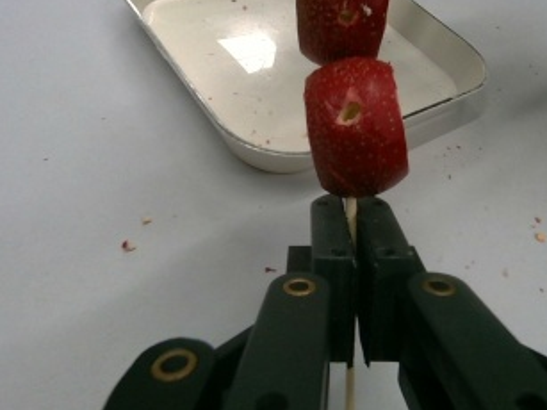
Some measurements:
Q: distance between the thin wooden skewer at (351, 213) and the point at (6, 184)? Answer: 120 mm
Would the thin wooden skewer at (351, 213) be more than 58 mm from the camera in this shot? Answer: yep
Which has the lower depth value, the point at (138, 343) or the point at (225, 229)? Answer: the point at (138, 343)
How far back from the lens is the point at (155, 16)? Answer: 204 mm
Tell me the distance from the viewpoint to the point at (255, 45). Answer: 199 mm
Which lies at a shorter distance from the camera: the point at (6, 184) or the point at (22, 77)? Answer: the point at (6, 184)
